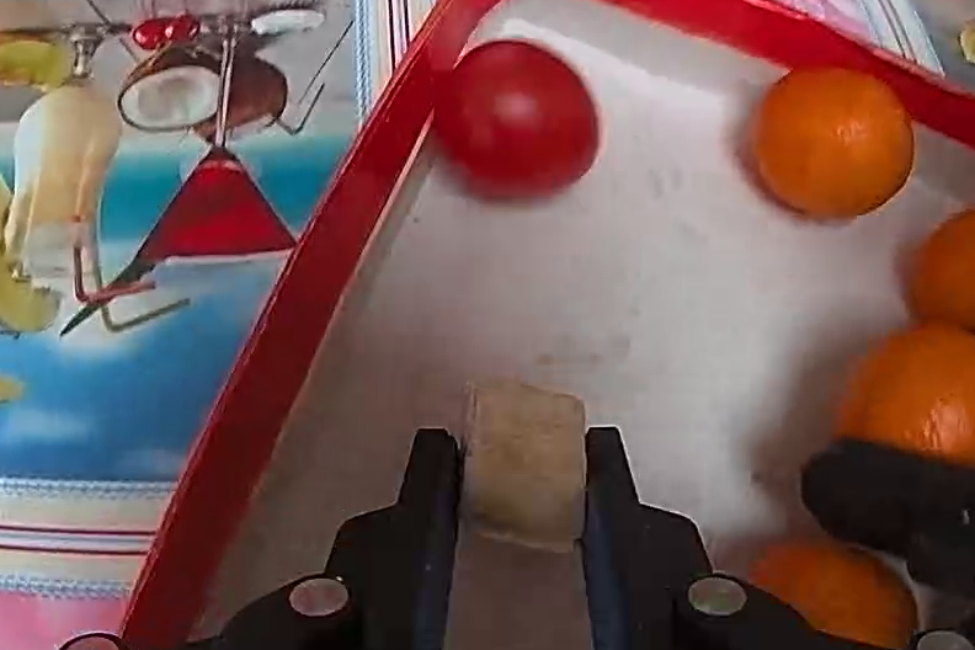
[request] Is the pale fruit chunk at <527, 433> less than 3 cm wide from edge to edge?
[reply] Yes
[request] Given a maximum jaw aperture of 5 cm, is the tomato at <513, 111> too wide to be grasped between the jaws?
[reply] No
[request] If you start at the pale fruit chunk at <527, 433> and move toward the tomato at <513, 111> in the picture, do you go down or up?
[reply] Up
